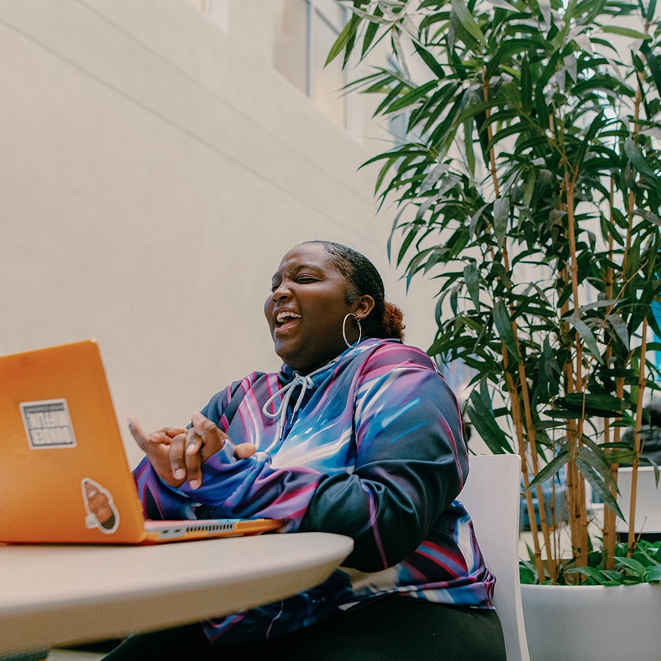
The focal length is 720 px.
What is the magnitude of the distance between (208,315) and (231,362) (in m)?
0.34

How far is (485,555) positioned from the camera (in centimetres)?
130

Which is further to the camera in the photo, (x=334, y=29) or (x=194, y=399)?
(x=334, y=29)

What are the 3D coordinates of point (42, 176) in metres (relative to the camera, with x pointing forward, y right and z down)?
(3.21, -1.29, -0.69)

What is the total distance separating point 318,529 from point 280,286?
2.40 feet

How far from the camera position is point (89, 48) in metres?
3.51

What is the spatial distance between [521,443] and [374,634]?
1.22m

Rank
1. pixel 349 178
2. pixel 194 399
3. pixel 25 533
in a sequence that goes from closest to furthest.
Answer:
1. pixel 25 533
2. pixel 194 399
3. pixel 349 178

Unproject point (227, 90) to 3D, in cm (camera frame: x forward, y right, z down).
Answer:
(441, -63, -147)

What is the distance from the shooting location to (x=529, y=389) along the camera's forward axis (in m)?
2.09

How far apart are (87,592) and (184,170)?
3769mm

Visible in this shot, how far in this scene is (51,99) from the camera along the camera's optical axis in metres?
3.28

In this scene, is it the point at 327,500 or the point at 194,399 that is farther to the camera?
the point at 194,399

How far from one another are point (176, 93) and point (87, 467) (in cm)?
366

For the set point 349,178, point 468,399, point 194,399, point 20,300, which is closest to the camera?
point 468,399

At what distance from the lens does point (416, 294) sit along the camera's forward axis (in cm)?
698

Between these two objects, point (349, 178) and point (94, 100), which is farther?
point (349, 178)

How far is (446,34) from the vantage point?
195 cm

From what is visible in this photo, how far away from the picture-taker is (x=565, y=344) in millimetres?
1975

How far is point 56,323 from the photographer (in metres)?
3.22

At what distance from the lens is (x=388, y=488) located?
909 mm

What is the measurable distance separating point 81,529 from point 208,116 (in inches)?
149

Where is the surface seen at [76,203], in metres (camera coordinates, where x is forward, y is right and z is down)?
(3.37, -1.20, -0.60)
